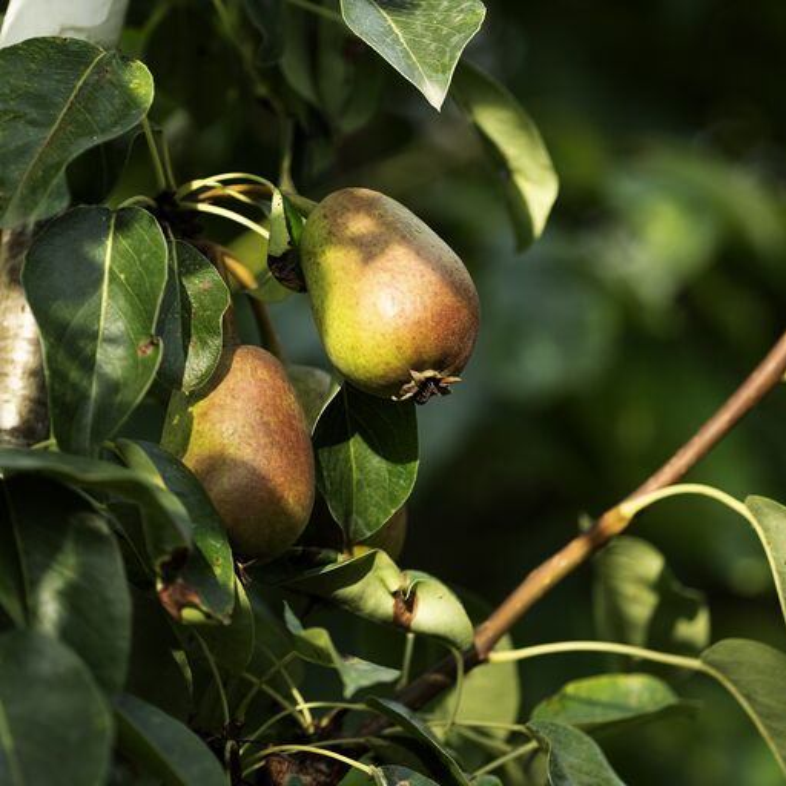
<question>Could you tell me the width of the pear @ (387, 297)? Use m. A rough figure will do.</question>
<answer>0.05 m, roughly.</answer>
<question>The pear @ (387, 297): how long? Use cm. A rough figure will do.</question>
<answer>Best guess, 7 cm.</answer>
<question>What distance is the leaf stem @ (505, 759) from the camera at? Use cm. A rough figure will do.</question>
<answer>Looks like 82 cm.</answer>
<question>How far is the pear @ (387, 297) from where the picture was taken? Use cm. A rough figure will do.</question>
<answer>Around 74 cm.</answer>
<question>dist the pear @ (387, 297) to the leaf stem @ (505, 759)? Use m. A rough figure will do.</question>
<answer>roughly 0.18 m</answer>
